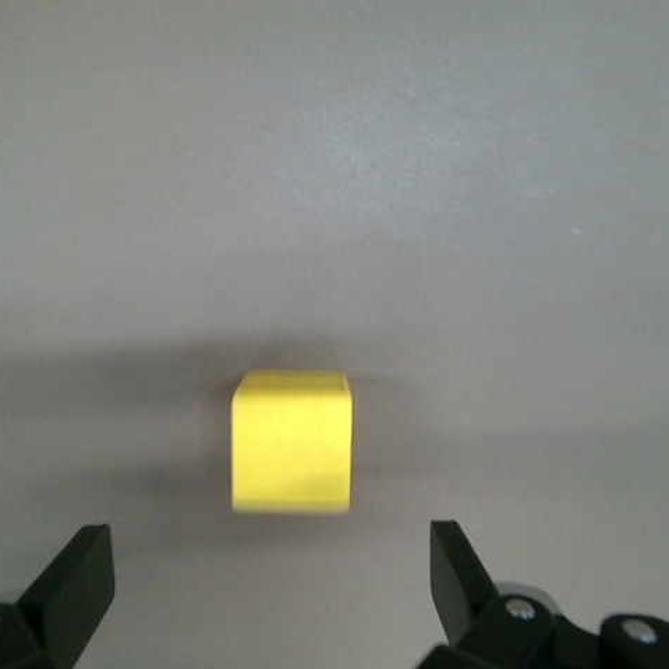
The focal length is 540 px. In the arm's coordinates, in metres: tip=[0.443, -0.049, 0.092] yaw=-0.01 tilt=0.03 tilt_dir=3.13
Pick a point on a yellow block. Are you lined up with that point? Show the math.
Yellow block: at (293, 417)
Spot straight below the gripper: (279, 488)
Offset right in the picture ≈ 0.006 m
Offset up in the picture ≈ 0.026 m
Picture right, in the arm's axes = (cos(yaw), sin(yaw)) = (cos(-0.01), sin(-0.01)) = (1.000, -0.010)
Picture up, in the arm's axes = (-sin(yaw), cos(yaw)) = (0.010, 1.000)
Move = offset right × picture right + offset up × picture up = 0.006 × (1.000, -0.010) + 0.026 × (0.010, 1.000) = (0.006, 0.026) m
Goal = tip + move = (0.443, -0.049) + (0.006, 0.026) = (0.449, -0.023) m
Distance to move = √(0.006² + 0.026²) = 0.027 m
Lined up (within 0.02 m)? 0.027 ≥ 0.02, so no
